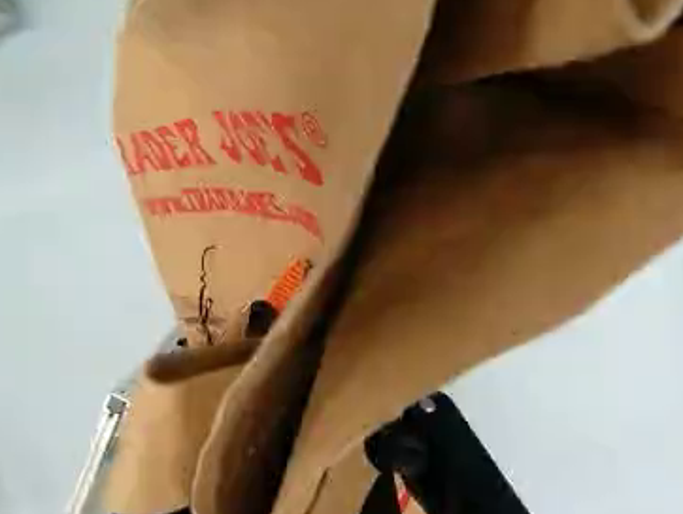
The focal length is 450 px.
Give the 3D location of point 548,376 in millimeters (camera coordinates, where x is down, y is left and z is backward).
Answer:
(295, -514, -1185)

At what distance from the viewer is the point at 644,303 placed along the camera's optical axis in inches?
43.95

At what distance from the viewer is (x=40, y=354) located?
1.249 m

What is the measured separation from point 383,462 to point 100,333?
1.298 meters

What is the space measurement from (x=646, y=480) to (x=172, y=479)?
4.962ft

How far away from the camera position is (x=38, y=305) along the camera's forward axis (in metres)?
1.208

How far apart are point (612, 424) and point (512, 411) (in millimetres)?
250

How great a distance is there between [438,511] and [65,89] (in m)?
1.249

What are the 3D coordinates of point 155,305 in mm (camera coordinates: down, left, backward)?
(125, 491, -1187)

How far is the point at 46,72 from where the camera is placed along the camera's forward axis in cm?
103.0

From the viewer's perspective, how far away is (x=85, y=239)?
114.7cm

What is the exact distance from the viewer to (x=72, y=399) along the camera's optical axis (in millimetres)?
1285

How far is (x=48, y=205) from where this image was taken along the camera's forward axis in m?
1.125

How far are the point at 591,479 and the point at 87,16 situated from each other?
1719 mm

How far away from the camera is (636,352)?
45.43 inches

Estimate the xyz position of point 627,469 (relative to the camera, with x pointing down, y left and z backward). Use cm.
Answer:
(54.5, -73.8, -125.1)

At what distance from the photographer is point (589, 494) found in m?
1.278
